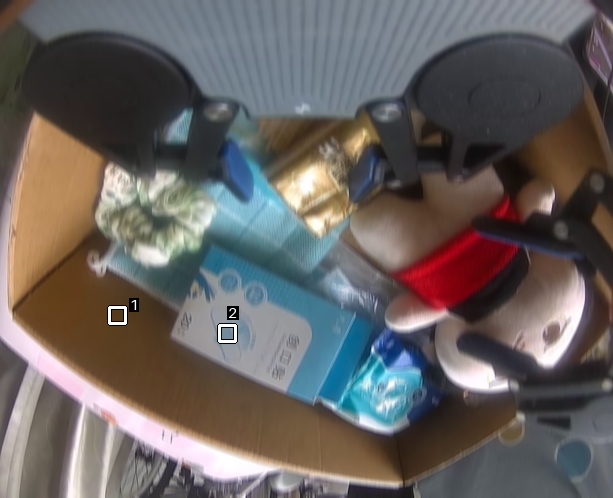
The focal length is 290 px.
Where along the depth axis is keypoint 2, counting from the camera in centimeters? 19.2
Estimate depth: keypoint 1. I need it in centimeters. 17.9
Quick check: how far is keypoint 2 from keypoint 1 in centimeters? 8.7
